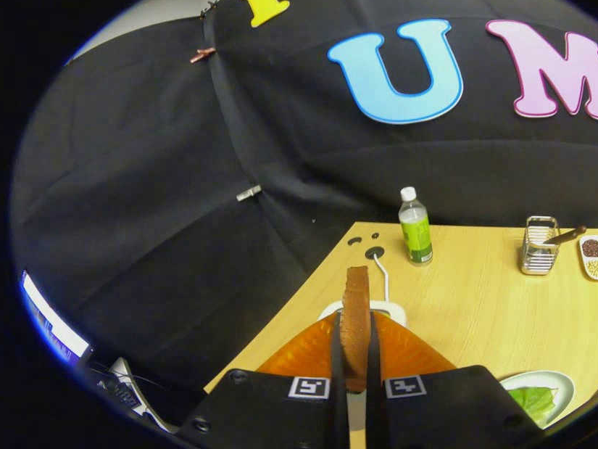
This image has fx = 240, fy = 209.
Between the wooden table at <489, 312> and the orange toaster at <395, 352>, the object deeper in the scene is the wooden table.
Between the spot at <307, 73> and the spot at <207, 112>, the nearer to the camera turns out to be the spot at <307, 73>.
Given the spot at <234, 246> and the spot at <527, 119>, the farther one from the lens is the spot at <234, 246>.
